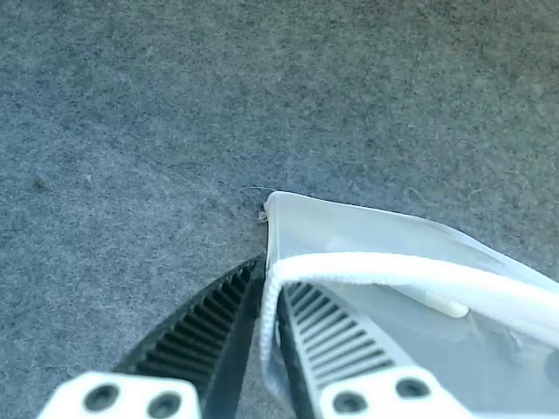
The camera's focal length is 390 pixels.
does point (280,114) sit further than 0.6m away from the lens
no
